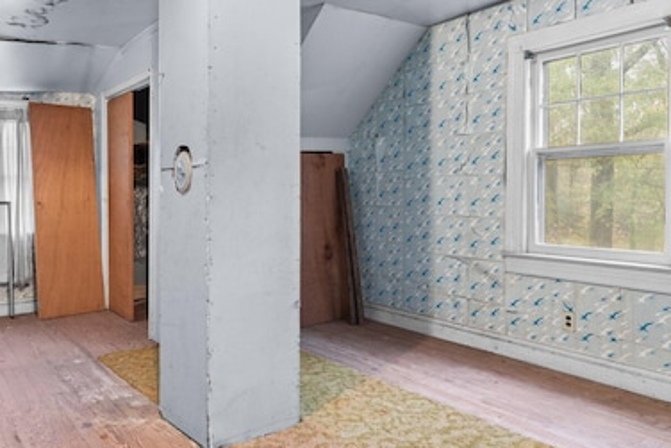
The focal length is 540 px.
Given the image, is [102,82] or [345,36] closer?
[345,36]

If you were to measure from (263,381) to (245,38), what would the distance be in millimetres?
1578

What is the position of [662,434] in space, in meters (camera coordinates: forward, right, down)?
(2.77, 1.47, 0.96)

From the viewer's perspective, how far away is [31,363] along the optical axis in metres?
3.37

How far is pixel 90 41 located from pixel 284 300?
3.06 metres

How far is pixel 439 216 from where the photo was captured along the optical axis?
4.26 metres

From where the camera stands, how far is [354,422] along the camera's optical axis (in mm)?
2712

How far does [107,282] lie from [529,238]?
3.61m

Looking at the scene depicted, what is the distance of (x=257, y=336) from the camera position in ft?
8.14

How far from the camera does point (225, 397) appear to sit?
7.81 ft

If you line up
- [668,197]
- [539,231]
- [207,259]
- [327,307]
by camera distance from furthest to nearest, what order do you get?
[327,307], [539,231], [668,197], [207,259]

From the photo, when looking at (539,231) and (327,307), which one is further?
(327,307)

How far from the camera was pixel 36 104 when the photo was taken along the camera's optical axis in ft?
14.9

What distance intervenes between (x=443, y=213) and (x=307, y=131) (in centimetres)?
132

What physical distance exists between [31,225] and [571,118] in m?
4.46

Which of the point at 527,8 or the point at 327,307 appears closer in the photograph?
the point at 527,8

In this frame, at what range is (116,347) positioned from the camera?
149 inches

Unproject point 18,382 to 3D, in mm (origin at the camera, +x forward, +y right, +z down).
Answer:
(3011, -1892, 951)

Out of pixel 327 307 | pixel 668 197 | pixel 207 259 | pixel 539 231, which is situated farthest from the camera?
pixel 327 307

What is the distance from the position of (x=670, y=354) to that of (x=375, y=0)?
2.68 metres

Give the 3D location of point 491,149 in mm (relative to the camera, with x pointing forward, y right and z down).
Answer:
(3916, 1056, -530)

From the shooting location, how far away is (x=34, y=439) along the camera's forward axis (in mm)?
2342

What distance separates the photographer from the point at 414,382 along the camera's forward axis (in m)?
3.31
